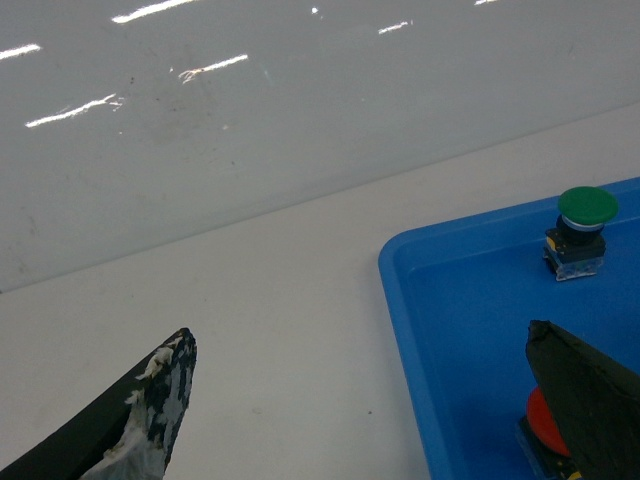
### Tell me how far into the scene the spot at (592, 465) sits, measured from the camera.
Roughly 8.3 cm.

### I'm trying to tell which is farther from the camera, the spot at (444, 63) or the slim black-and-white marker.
Not visible.

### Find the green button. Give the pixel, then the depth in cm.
(587, 205), 29.2 cm

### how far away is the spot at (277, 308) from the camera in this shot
Roughly 39.0 cm.

